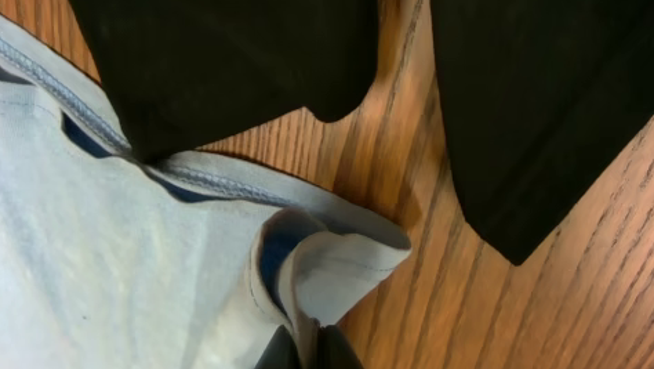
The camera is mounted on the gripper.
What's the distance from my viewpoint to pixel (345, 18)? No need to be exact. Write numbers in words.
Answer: eleven centimetres
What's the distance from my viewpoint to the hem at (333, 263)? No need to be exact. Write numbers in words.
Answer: sixteen centimetres
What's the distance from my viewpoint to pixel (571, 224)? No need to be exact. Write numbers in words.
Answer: fifteen centimetres
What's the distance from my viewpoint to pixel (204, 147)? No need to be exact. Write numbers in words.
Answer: seventeen centimetres
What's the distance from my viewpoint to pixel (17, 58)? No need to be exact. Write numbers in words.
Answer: eighteen centimetres
